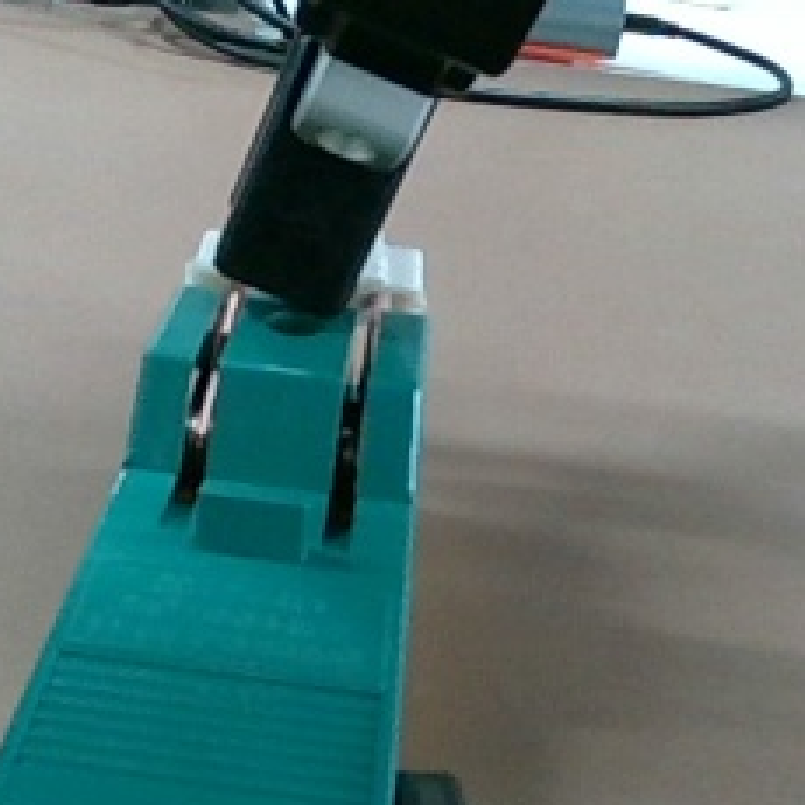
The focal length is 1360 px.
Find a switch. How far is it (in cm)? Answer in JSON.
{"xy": [222, 694], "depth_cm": 15.6}
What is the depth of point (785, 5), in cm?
88.6
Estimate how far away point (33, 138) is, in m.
0.446
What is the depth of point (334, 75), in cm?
17.8
